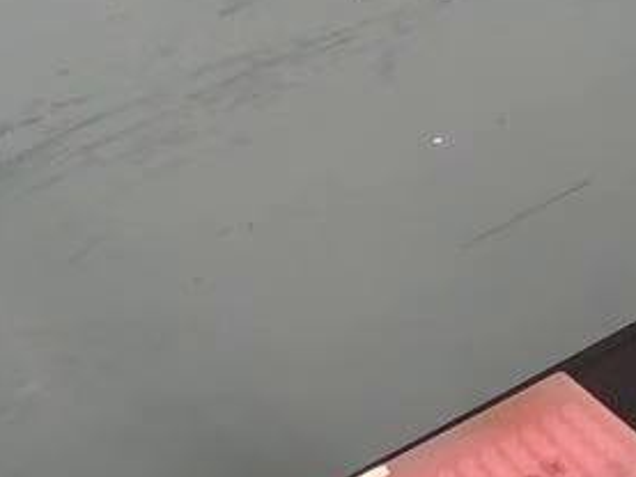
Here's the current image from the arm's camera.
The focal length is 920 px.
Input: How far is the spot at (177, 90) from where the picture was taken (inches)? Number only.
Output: 24.6
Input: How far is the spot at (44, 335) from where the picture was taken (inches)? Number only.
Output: 25.6
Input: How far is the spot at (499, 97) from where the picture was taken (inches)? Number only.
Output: 26.5
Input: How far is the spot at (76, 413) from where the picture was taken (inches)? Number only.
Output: 26.4
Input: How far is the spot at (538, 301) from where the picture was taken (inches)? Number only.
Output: 28.5
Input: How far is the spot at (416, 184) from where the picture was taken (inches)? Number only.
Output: 26.7
